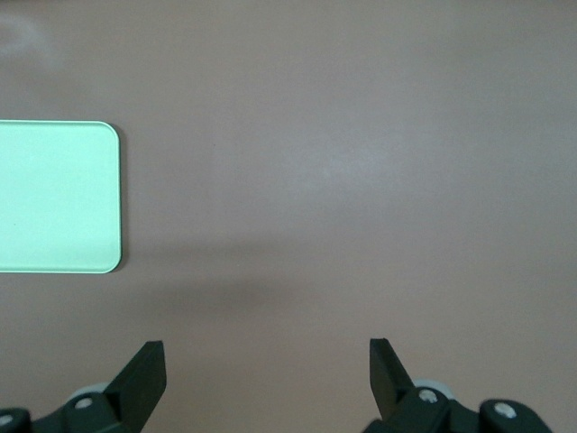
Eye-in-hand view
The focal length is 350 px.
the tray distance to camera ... 609mm
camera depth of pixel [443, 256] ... 621mm
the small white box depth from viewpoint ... no small white box visible
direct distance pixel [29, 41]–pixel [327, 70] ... 517mm
